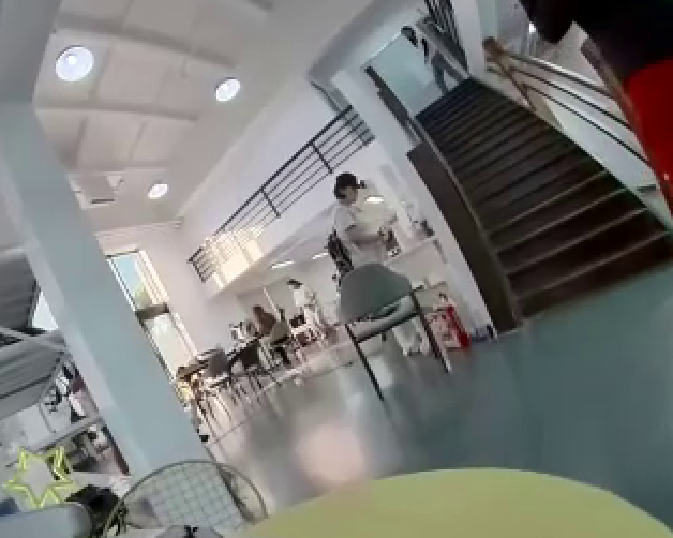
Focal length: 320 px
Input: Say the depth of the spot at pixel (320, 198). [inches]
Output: Depth: 259.2 inches.
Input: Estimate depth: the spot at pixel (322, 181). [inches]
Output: Roughly 257.5 inches.
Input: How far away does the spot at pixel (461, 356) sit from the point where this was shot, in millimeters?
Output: Depth: 2162 millimeters.
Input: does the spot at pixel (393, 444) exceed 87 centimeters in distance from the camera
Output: yes
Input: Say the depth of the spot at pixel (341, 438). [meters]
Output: Estimated at 1.719 meters.
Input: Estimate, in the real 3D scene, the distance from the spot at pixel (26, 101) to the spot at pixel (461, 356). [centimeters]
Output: Roughly 285.1 centimeters.
